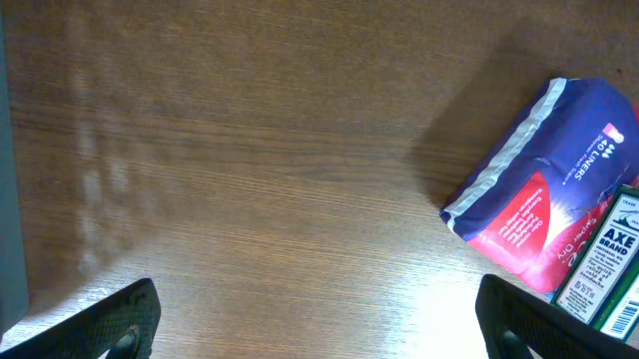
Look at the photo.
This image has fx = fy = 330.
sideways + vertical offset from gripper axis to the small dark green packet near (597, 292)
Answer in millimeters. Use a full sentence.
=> To line the gripper up with the small dark green packet near (597, 292) in its own frame, it should move 175 mm right and 80 mm down.
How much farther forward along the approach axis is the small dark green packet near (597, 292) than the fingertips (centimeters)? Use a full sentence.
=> The remaining forward travel before the fingers are even with the small dark green packet near (597, 292) is 8.0 cm.
